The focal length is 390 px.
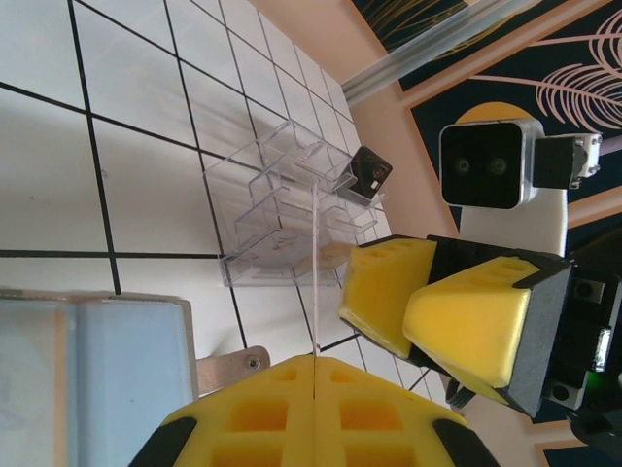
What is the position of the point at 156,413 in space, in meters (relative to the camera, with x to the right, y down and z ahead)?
(-0.084, 0.098, 0.211)

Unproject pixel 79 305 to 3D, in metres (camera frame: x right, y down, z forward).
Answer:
(-0.121, 0.036, 0.201)

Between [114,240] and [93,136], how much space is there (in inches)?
2.88

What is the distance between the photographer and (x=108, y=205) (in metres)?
0.243

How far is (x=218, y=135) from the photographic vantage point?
1.228 feet

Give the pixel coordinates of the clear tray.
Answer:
(262,204)

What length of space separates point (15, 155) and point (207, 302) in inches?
5.82

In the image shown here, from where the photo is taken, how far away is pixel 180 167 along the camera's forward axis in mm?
313

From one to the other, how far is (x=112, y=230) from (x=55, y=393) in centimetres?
10.0

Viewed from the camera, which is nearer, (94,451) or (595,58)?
(94,451)

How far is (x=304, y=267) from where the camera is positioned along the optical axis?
1.324 feet

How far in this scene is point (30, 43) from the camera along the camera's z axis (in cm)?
23.7

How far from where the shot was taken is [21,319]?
0.580 ft

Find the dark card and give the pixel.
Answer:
[366, 173]

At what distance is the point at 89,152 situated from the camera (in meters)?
0.245

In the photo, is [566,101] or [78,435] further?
[566,101]

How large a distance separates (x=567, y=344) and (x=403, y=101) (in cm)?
76.3

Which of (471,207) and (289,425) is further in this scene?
(471,207)

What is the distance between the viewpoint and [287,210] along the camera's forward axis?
0.430 m
